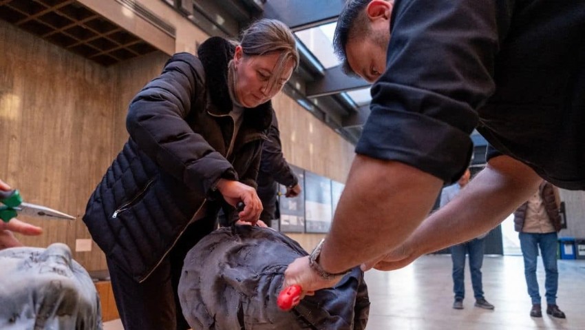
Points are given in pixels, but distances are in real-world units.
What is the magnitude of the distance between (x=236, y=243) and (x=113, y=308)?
3.17m

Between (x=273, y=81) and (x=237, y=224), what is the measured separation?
544 mm

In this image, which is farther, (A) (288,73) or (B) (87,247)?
(B) (87,247)

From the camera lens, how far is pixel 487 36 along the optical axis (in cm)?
60

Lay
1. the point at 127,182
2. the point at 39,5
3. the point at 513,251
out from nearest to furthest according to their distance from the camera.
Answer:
the point at 127,182 < the point at 39,5 < the point at 513,251

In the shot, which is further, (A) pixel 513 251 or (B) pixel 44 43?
(A) pixel 513 251

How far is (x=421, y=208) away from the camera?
0.61m

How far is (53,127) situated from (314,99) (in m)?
6.10

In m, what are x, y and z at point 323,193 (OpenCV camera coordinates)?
(0.65, 0.60, 9.53)

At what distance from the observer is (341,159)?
11609 millimetres

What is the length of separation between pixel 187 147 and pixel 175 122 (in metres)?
0.09

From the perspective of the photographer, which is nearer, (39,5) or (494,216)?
(494,216)

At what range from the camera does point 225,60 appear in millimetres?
1569

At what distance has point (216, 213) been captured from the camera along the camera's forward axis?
1599 mm

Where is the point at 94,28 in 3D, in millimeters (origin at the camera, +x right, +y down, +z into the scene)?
(-1859, -1281, 4223)

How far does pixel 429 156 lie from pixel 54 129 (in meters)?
4.46

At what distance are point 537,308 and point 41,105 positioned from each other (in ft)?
15.4

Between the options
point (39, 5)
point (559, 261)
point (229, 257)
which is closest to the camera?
point (229, 257)

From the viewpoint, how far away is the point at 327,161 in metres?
10.4

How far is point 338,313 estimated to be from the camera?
37.7 inches

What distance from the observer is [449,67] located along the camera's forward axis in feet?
1.88

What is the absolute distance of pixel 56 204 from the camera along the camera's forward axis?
4.27 metres

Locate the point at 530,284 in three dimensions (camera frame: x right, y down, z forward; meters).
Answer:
(2.05, 1.03, 3.87)
